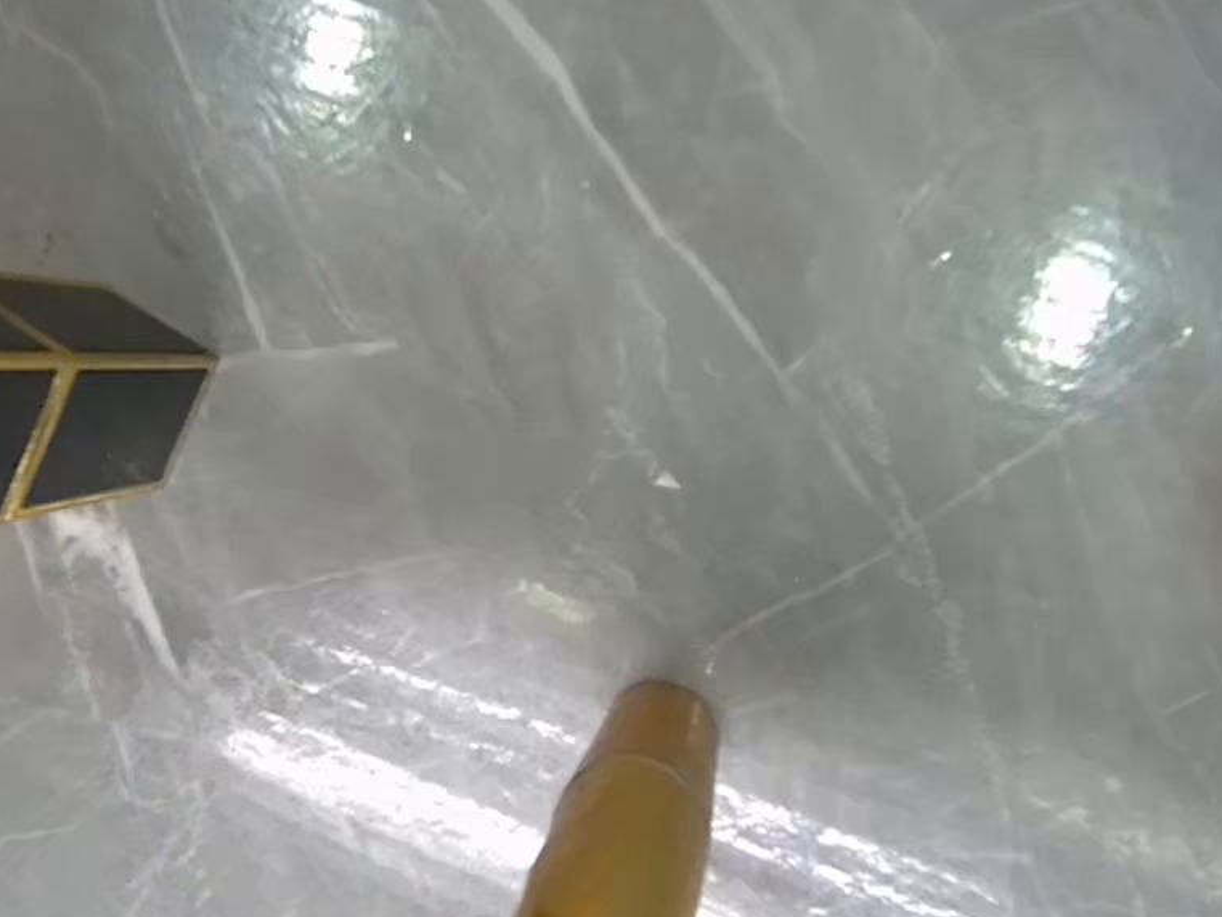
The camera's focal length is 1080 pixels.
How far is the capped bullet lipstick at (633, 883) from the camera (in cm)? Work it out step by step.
Physical size ≈ 1.8 cm
Edge pixels: (537, 856), (699, 902)
Size in the image = sqrt((699 - 537)^2 + (902 - 856)^2) = 168 px
Distance = focal length * physical size / size in the image = 1080 * 1.8 / 168 = 11.6 cm
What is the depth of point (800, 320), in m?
0.154
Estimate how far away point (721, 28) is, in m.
0.150
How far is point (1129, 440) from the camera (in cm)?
14.9
